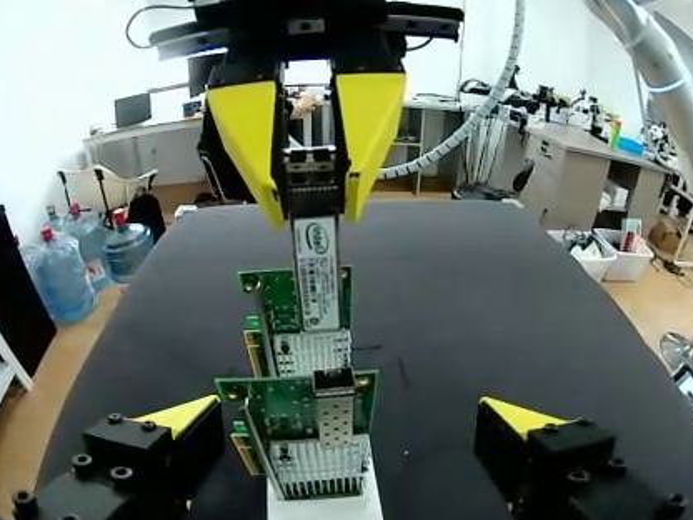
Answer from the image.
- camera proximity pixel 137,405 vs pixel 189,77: pixel 137,405
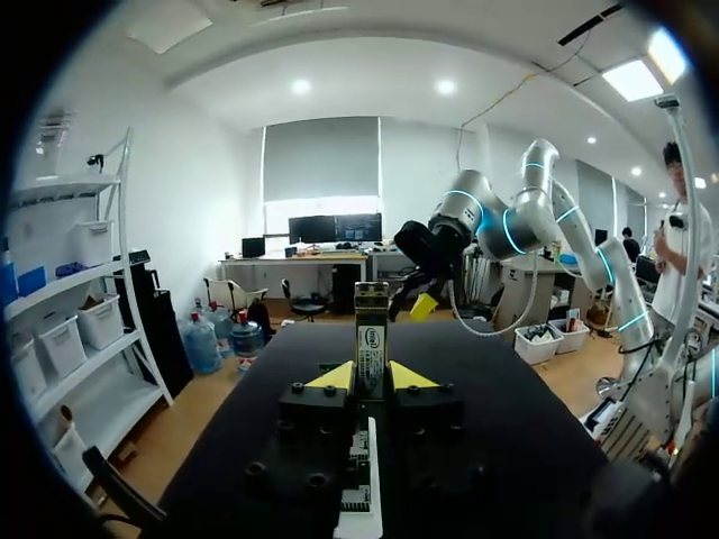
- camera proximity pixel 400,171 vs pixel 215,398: pixel 215,398
